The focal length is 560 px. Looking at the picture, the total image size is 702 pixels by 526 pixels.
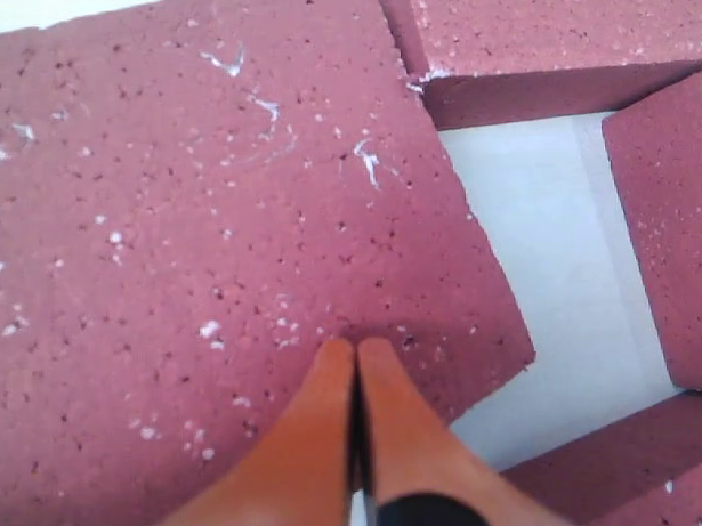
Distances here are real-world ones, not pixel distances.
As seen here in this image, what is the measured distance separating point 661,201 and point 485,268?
4.47 inches

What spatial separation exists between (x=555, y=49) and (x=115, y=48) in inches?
4.85

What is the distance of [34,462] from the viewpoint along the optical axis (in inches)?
4.13

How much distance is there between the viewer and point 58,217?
0.367 ft

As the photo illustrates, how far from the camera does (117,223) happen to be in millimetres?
115

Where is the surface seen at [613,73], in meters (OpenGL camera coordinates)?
(0.086, 0.062, -0.184)

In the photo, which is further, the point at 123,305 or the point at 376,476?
the point at 123,305

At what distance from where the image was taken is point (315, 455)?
7.6cm

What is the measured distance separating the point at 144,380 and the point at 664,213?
0.20 metres

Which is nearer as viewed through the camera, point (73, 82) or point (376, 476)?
point (376, 476)

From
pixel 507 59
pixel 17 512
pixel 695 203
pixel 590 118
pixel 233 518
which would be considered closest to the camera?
pixel 233 518

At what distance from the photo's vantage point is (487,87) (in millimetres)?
168

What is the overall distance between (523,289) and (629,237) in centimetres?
5.9

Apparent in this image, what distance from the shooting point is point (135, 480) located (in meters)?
0.11

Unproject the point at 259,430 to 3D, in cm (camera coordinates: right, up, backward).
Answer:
(-1.9, -3.5, -11.8)

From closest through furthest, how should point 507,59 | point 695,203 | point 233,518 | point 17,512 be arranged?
point 233,518, point 17,512, point 507,59, point 695,203

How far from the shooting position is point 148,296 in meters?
0.12

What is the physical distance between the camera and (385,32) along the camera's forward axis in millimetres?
145

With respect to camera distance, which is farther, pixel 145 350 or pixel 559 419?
pixel 559 419

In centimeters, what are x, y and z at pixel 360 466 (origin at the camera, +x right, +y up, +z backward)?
(0.2, -3.8, -10.7)

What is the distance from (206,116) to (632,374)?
0.19 metres

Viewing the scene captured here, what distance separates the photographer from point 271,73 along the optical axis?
0.434 feet
